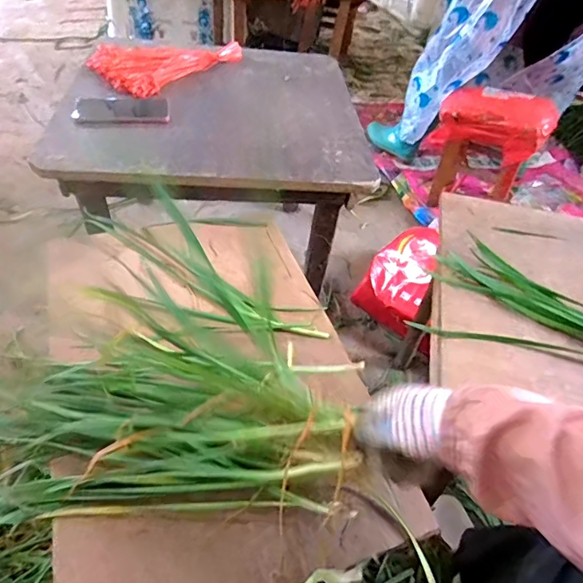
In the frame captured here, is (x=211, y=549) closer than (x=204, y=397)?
Yes

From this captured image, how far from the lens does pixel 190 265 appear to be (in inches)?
27.87

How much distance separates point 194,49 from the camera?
1056mm

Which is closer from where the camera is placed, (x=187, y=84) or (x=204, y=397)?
(x=204, y=397)

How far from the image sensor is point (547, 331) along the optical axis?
0.605m

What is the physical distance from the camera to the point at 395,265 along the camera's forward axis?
1086 mm

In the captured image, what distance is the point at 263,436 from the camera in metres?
0.425

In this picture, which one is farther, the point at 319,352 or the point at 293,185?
the point at 293,185

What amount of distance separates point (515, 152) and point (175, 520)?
1249mm

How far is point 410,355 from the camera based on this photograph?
1.069m

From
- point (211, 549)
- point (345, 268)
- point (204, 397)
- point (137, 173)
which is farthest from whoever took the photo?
point (345, 268)

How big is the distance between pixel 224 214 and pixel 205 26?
1.289 meters

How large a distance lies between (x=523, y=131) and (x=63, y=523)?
1.296 metres

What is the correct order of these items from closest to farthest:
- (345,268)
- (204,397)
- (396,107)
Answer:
(204,397), (345,268), (396,107)

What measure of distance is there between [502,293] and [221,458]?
1.373ft

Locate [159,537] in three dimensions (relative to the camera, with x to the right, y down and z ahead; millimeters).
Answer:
(-119, 221, 435)

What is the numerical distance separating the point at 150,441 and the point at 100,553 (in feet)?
0.328

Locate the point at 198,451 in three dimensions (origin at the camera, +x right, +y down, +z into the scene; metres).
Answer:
(-0.089, 0.153, 0.461)

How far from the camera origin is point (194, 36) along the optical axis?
222.8 centimetres

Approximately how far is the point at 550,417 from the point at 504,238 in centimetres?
45.5

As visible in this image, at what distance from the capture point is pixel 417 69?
1491 millimetres

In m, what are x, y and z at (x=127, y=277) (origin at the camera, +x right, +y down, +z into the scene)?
(-0.231, -0.020, 0.680)

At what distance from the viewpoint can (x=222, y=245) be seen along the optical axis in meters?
0.753
